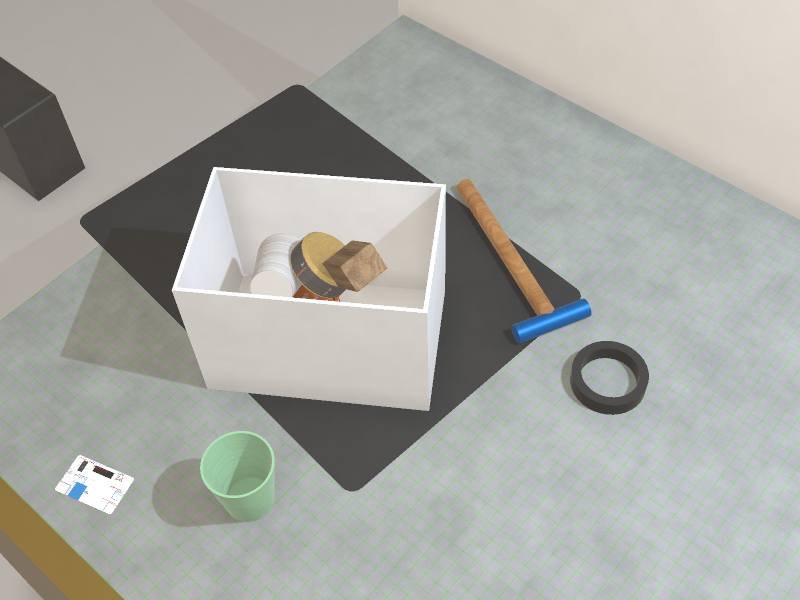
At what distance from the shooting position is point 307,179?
125.3cm

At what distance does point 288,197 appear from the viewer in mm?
1286

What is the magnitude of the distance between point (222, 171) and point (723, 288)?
28.16 inches

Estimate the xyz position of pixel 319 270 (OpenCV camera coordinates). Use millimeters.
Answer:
(-100, -37, 1220)

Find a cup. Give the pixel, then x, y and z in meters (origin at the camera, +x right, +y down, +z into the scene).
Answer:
[240,474], at (-0.200, 0.218, 1.232)

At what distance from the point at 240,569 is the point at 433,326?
0.38m

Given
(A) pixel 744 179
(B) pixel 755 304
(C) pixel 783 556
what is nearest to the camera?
(C) pixel 783 556

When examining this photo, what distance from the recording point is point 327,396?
1298 mm

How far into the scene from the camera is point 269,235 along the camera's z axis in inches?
53.36

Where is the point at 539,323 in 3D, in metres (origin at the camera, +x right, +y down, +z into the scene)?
(0.190, 0.032, 1.339)

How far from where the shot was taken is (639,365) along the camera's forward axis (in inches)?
51.05

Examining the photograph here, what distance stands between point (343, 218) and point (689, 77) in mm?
558

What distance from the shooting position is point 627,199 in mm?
1503

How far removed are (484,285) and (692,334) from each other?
0.29 meters

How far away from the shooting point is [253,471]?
1.23 meters

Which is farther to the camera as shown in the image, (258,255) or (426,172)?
(426,172)

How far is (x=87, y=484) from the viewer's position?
4.087ft

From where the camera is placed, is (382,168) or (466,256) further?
(382,168)
